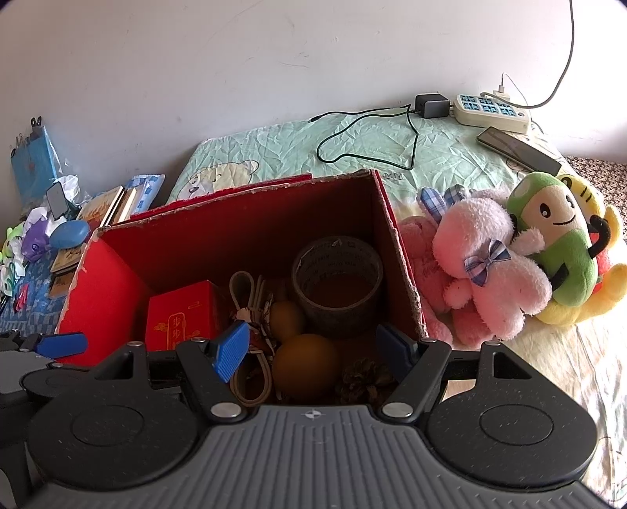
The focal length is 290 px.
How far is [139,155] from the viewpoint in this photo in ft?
2.025

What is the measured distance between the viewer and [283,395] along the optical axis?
22.3cm

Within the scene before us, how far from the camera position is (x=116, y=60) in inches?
16.55

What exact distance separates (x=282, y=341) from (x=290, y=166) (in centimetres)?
31.6

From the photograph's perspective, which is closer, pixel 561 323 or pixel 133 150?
pixel 561 323

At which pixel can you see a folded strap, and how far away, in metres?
(251, 309), 0.258 metres

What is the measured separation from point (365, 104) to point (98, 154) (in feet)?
2.276

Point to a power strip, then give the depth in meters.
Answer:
[490,112], 0.452 meters

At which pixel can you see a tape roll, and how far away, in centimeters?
[337,282], 30.3 centimeters

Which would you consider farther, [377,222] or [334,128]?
[334,128]

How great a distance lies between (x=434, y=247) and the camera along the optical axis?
241 millimetres

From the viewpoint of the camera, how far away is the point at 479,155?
0.421 meters

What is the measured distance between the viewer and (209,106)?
54.9 centimetres

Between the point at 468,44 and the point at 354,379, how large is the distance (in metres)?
0.649

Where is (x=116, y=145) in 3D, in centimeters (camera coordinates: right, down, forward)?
(-50.9, -27.8, 58.5)

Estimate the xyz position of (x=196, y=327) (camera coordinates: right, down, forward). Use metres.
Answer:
(-0.113, 0.070, 0.254)

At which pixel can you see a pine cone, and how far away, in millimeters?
(365, 380), 209 millimeters

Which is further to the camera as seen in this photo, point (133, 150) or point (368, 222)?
point (133, 150)

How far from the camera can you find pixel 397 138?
1.578 ft

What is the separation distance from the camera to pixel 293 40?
1.487ft

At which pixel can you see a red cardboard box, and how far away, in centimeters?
(102,290), 24.7 centimeters

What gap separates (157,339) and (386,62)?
0.607m

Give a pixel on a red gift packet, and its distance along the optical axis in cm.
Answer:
(180, 317), 26.4 cm
